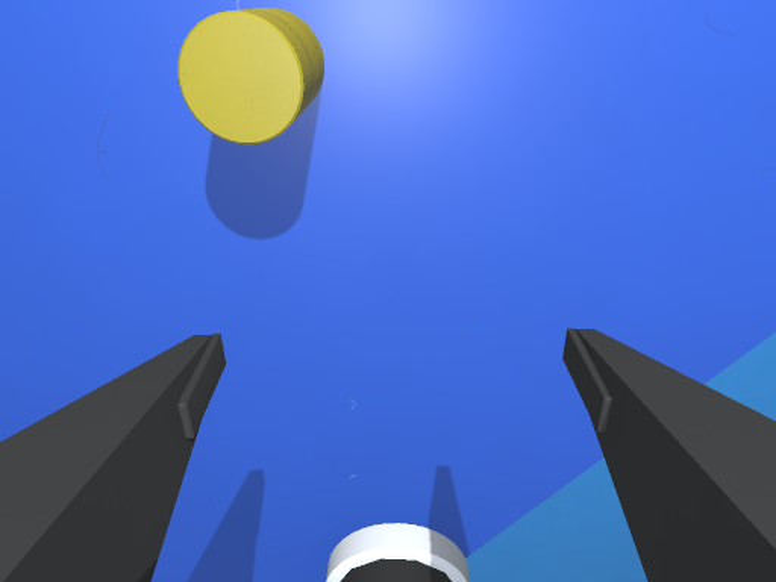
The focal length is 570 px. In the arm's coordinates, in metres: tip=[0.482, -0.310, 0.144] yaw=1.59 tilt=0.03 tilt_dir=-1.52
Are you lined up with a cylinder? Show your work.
Cylinder: at (250, 73)
Going straight down, the gripper lands at: (401, 179)
Offset right in the image ≈ -0.047 m
Offset up in the image ≈ 0.050 m
Image right, in the arm's axes = (cos(yaw), sin(yaw)) = (cos(1.59), sin(1.59)) = (-0.019, 1.000)
Image up, in the arm's axes = (-sin(yaw), cos(yaw)) = (-1.000, -0.019)
Move = offset right × image right + offset up × image up = -0.047 × (-0.019, 1.000) + 0.050 × (-1.000, -0.019) = (-0.049, -0.048) m
Goal = tip + move = (0.482, -0.310) + (-0.049, -0.048) = (0.433, -0.358) m
Distance to move = √((-0.049)² + (-0.048)²) = 0.069 m
Lined up (within 0.02 m)? 0.069 ≥ 0.02, so no
